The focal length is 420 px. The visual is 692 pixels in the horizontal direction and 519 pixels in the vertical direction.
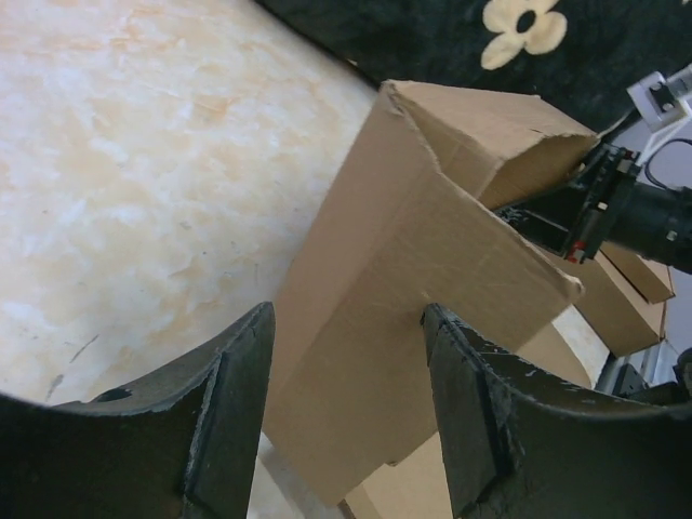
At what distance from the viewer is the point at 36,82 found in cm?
29.3

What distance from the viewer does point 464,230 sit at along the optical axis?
0.473 ft

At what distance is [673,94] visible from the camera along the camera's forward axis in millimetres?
311

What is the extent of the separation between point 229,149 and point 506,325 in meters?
0.296

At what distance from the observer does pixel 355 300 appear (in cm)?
17.0

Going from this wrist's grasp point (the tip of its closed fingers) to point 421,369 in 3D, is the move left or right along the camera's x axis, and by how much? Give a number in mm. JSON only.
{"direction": "right", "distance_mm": 27}

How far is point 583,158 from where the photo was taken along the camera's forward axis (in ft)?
1.155

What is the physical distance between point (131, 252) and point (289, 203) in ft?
0.471

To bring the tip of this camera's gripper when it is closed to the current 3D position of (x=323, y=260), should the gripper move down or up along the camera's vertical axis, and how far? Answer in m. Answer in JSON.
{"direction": "up", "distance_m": 0.019}

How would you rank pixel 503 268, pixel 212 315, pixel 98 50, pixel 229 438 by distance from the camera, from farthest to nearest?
pixel 98 50 > pixel 212 315 > pixel 503 268 > pixel 229 438

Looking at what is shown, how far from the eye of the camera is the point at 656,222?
330mm

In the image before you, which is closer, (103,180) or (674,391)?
(103,180)

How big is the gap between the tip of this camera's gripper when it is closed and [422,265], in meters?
0.031

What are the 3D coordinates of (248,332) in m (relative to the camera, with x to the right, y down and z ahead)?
(-0.028, 0.020, 0.115)

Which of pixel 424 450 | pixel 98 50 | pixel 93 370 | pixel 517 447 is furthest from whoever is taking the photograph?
pixel 98 50

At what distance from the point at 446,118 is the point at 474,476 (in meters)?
0.132

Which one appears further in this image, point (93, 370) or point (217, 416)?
point (93, 370)

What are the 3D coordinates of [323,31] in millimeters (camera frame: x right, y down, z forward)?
(-34, -282, 517)

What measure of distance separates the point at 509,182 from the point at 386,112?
21.9cm

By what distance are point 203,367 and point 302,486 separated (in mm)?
197

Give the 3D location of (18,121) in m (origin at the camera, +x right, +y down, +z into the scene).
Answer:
(-0.215, -0.090, 0.270)

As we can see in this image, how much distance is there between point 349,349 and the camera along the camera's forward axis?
180 millimetres

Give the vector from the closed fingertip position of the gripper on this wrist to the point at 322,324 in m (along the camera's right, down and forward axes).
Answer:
(-0.013, 0.009, 0.033)

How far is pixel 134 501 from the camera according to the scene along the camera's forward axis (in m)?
0.060

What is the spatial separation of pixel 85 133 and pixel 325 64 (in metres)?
0.348

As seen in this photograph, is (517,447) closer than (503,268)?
Yes

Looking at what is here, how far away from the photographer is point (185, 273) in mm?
281
